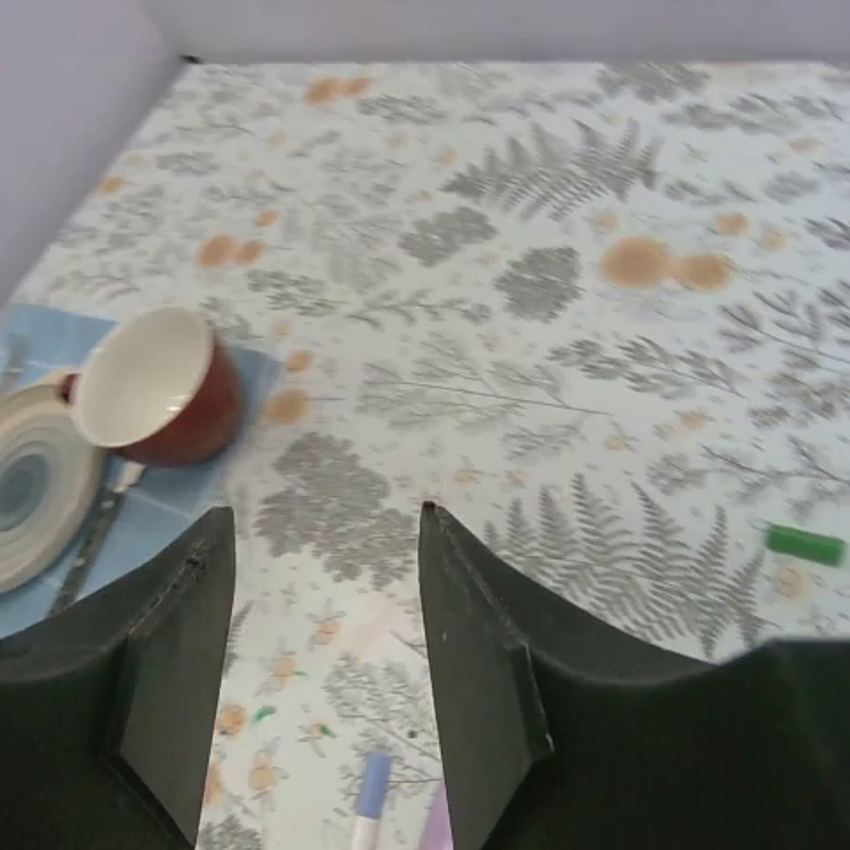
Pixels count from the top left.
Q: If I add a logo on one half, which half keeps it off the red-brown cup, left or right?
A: right
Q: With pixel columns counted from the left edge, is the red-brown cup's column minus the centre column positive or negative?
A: negative
